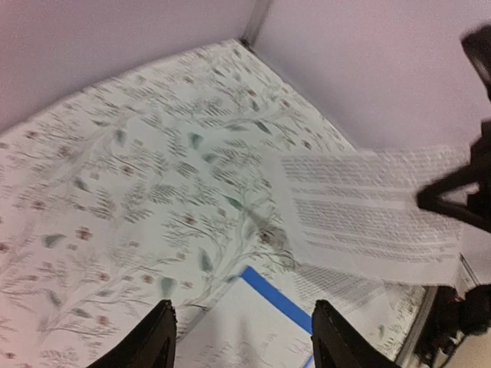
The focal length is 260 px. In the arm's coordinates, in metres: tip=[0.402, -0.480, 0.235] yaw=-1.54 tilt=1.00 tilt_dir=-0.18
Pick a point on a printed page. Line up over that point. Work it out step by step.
Printed page: pixel (249, 331)
Spot straight below the gripper: (186, 315)
Gap right in the picture: about 0.080 m
Gap up in the picture: about -0.018 m
Picture right, in the arm's axes = (cos(yaw), sin(yaw)) = (cos(-1.54), sin(-1.54)) = (0.031, -1.000)
Picture up, in the arm's axes = (-sin(yaw), cos(yaw)) = (1.000, 0.031)
Move = gap right * picture right + gap up * picture up = 0.080 * (0.031, -1.000) + (-0.018) * (1.000, 0.031) = (-0.016, -0.081) m
New position = tip + move = (0.402, -0.480) + (-0.016, -0.081) = (0.386, -0.561) m
Length of the move = sqrt((-0.016)^2 + (-0.081)^2) = 0.083 m
Lined up already (within 0.02 m)? 0.083 >= 0.02, so no
